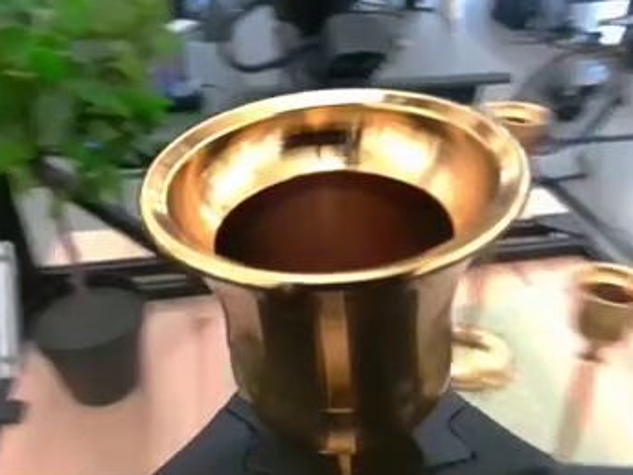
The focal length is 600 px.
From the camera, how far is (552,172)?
2944 mm

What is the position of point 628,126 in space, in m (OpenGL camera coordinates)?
(1.689, 0.604, -3.390)

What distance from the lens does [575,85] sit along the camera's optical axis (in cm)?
270.4

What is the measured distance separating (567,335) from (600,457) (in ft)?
0.538

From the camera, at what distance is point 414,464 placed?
2.60 inches

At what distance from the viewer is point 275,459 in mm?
61

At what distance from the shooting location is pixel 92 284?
2.047 ft

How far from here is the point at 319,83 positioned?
1.583ft

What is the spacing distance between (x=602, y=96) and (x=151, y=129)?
279.1cm

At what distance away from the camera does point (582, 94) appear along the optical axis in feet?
8.895

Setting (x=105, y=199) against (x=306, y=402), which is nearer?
(x=306, y=402)

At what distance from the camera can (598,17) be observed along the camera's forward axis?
4.831 metres

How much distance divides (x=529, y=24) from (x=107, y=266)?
16.325 ft

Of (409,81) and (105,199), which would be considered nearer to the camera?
(105,199)

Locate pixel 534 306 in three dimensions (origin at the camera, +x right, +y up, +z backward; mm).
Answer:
(261, -84, -738)

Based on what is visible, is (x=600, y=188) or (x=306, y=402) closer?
(x=306, y=402)

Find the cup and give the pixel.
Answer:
[333, 214]

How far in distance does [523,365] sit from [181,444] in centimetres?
37.0
